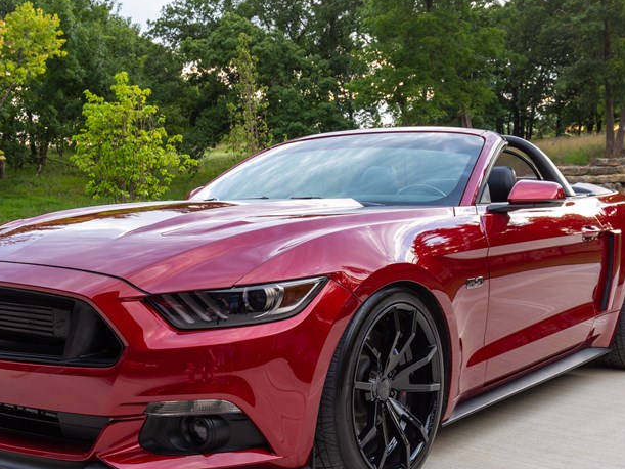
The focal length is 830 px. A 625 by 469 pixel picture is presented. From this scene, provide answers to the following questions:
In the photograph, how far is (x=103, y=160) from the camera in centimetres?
1940

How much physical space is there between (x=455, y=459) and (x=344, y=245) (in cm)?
119

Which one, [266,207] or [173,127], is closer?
[266,207]

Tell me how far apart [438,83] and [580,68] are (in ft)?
30.3

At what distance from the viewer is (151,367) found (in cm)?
241

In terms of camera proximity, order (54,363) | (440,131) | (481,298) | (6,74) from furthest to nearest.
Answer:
(6,74) > (440,131) > (481,298) > (54,363)

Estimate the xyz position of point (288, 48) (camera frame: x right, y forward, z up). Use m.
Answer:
(-1.35, 47.61, 10.54)

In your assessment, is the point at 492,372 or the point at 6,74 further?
the point at 6,74

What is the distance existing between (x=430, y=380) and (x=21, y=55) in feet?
90.7

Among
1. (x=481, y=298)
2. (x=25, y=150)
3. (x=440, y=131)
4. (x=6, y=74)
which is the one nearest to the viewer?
(x=481, y=298)

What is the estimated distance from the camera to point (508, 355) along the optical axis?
375cm

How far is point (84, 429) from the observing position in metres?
2.53

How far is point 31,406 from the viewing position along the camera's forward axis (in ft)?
8.31

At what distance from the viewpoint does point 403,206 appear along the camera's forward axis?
3.52 m

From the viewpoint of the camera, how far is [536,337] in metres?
3.97

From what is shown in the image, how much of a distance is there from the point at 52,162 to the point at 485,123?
26.0 metres

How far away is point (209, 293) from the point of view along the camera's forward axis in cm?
252

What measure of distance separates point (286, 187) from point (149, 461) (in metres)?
1.85

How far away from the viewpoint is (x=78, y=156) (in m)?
19.7

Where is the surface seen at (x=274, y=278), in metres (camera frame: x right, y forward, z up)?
(-0.12, 2.58, -0.14)

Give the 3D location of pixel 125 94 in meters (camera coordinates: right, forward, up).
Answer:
(-4.34, 19.16, 3.24)

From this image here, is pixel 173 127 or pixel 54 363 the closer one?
pixel 54 363

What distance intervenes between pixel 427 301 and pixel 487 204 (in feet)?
2.54
